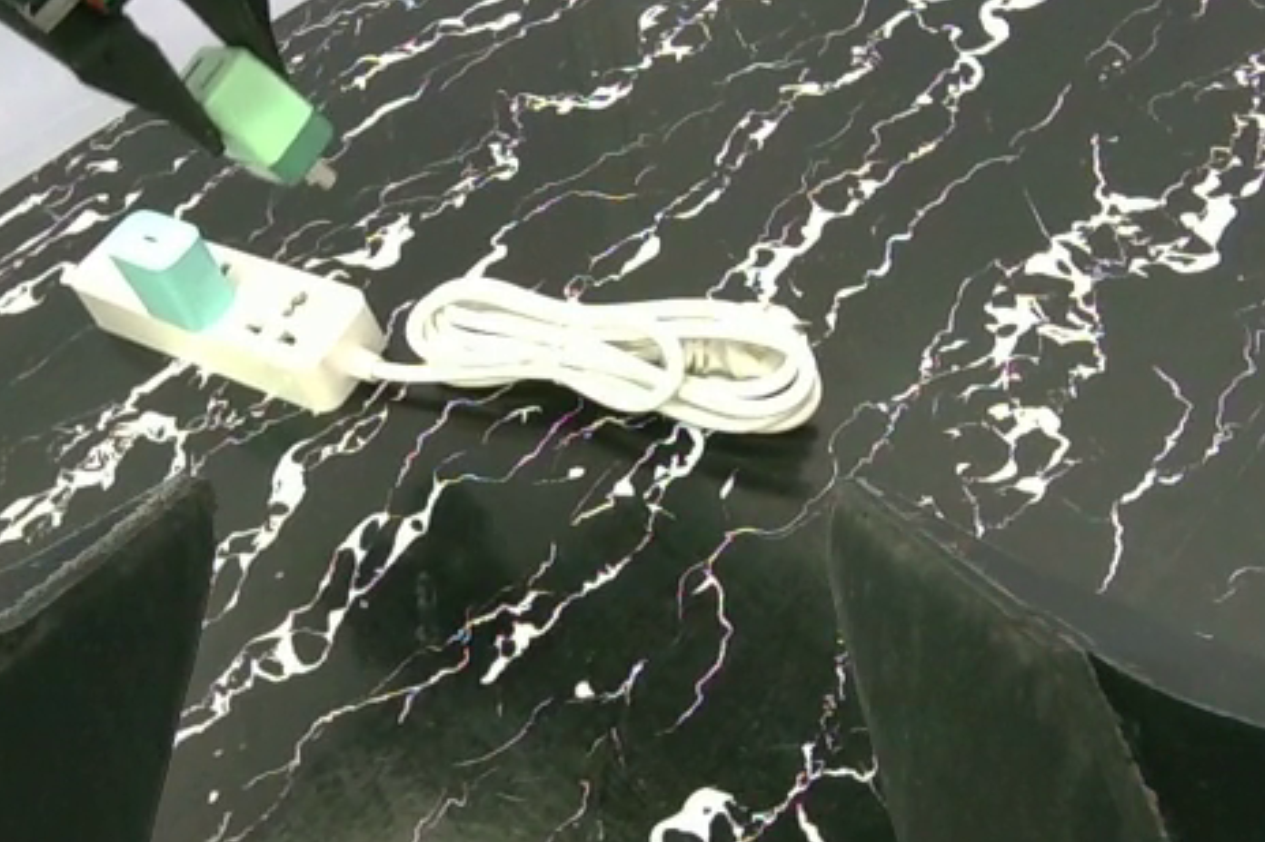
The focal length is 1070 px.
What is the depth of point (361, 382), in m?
0.477
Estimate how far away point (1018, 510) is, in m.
0.378
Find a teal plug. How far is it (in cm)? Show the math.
Pixel: (164, 260)
Endpoints: (132, 213), (209, 322)
Size in pixels = sqrt((209 - 132)^2 + (322 - 213)^2) = 133 px
True size: about 5.7 cm
Depth = focal length * true size / size in pixels = 1070 * 5.7 / 133 = 45.9 cm
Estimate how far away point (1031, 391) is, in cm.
40.8
